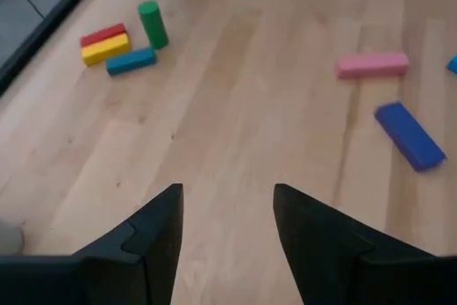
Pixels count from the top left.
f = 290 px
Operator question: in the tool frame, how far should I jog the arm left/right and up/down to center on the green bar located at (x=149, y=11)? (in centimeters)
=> It's 7.9cm left and 10.0cm up.
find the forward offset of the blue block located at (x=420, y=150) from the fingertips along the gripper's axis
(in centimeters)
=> About 16.0cm.
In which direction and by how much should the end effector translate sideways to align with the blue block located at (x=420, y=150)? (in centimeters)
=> 20.4cm right, roughly.
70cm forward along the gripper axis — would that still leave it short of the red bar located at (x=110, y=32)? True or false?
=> false
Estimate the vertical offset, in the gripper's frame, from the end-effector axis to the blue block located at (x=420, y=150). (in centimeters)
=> The gripper should go 3.9cm down.
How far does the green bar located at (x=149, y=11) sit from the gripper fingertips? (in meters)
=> Estimated at 0.351m.
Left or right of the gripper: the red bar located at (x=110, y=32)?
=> I'd say left.
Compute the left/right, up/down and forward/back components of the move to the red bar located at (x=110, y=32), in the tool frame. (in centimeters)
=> The gripper should go 15.2cm left, 7.7cm up and 38.8cm forward.
